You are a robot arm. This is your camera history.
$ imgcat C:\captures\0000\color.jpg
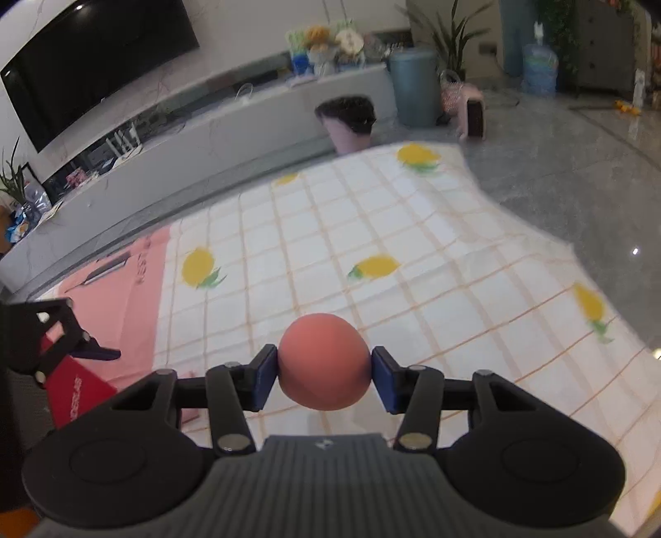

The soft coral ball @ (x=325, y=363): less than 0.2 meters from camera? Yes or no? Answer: Yes
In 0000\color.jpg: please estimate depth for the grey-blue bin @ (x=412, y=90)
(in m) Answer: 1.247 meters
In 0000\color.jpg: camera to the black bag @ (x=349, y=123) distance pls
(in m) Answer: 1.150 meters
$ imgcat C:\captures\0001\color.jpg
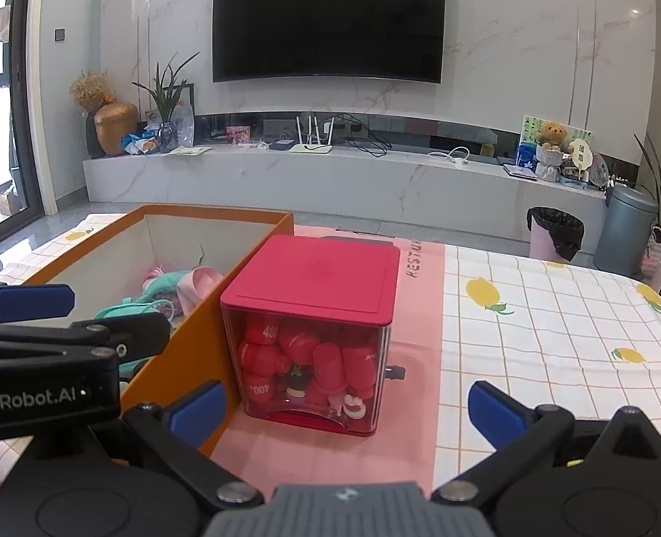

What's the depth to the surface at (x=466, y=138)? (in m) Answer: 1.776 meters
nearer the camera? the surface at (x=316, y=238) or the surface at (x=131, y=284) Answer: The surface at (x=316, y=238)
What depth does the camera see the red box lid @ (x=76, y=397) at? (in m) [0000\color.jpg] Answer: 0.204 meters
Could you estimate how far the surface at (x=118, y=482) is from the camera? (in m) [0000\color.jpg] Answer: 0.043 meters
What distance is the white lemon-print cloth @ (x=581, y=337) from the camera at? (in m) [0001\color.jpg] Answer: 0.392 meters
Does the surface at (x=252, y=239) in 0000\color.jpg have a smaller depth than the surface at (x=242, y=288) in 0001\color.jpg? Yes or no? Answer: No
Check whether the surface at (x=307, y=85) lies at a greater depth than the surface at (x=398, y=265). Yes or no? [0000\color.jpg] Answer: Yes
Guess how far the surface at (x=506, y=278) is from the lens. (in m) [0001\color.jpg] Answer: 0.511 meters
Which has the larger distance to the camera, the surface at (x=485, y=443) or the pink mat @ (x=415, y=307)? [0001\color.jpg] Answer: The pink mat @ (x=415, y=307)
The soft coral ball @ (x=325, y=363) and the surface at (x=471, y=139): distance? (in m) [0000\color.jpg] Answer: 1.459 meters
